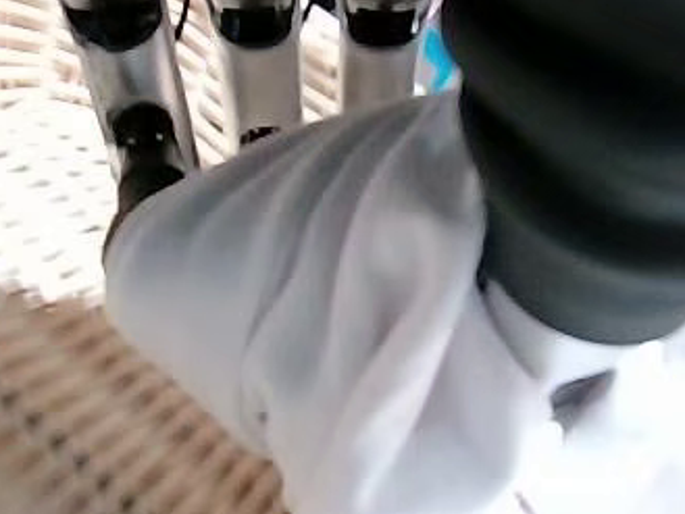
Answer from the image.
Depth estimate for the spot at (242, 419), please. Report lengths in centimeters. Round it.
10 centimeters
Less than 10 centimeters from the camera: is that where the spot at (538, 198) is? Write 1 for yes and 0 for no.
1
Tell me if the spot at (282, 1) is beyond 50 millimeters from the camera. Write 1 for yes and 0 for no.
1
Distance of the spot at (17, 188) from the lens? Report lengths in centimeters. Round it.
21 centimeters
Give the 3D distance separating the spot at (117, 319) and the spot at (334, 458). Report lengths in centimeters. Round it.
5 centimeters
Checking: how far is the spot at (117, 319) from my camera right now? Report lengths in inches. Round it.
5 inches
